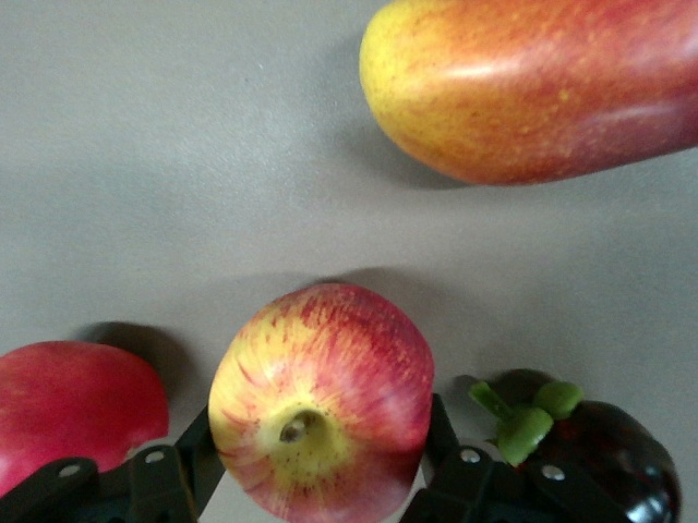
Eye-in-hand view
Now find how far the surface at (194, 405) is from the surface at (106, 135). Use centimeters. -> about 12.4 centimeters
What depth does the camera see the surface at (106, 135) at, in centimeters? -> about 16.9 centimeters
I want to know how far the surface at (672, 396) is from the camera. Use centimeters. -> about 17.1 centimeters
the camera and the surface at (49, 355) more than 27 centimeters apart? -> no
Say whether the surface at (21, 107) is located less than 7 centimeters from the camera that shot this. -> no
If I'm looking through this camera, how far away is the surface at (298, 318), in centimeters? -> about 12.7 centimeters
